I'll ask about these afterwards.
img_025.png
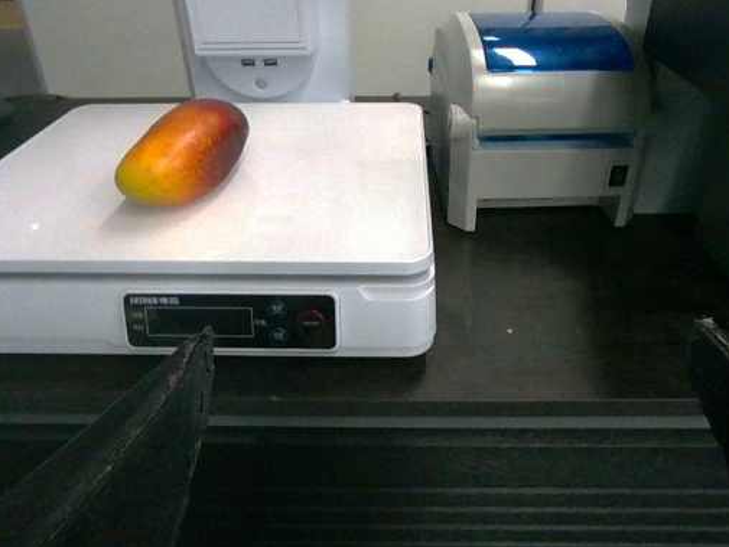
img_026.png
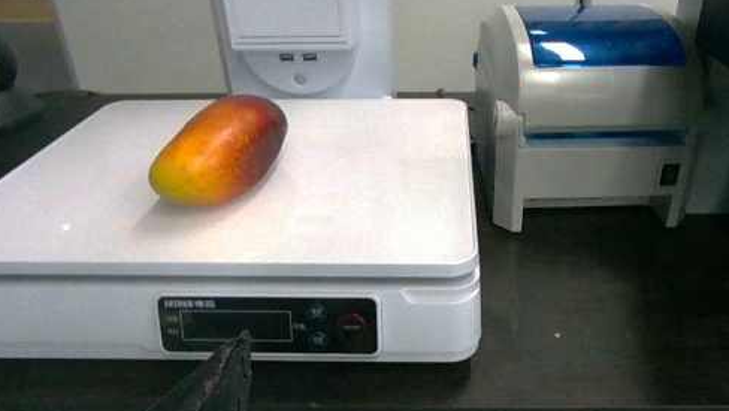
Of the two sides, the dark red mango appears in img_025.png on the left.
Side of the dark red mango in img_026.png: left.
